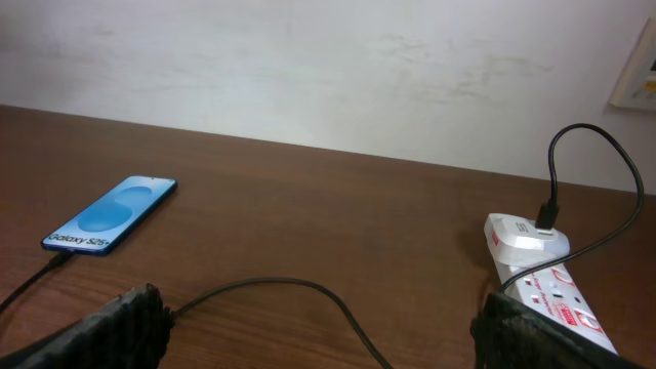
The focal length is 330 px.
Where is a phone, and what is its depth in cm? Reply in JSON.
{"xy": [92, 234], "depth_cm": 36.2}
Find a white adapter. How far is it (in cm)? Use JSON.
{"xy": [523, 245], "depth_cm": 32.8}
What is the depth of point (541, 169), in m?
0.58
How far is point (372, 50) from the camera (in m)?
0.54
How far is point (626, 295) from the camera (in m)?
0.35
